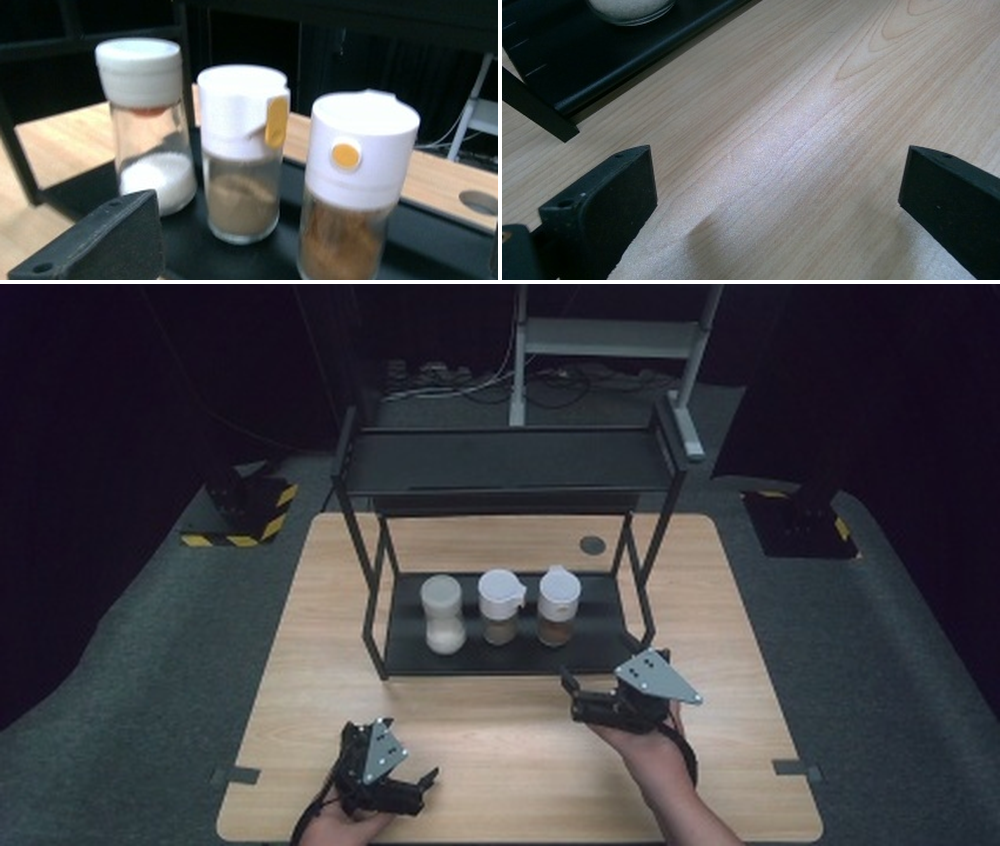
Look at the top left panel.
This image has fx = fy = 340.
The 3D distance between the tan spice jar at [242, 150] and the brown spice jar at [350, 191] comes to 80 mm.
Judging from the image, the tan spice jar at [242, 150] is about 137 mm long.
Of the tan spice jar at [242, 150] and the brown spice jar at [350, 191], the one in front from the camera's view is the brown spice jar.
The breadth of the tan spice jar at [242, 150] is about 54 mm.
